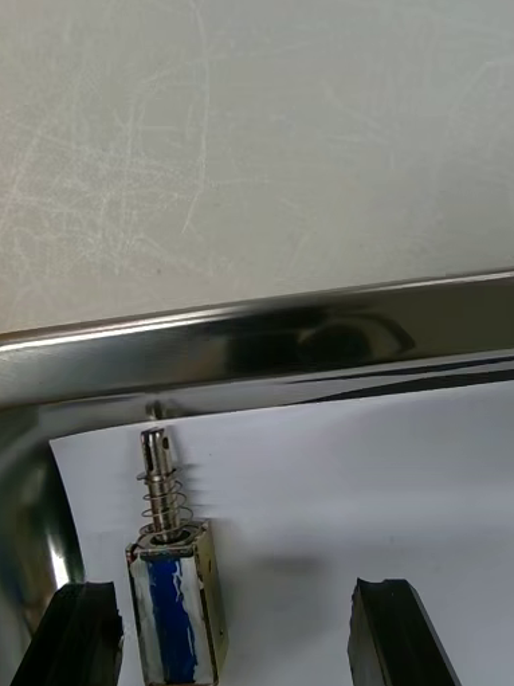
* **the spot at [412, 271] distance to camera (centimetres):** 10.8
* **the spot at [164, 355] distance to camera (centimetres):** 7.9
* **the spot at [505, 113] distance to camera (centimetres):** 10.4
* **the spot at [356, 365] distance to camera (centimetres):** 8.0
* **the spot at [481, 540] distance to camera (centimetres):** 11.6
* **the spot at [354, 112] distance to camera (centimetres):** 10.4
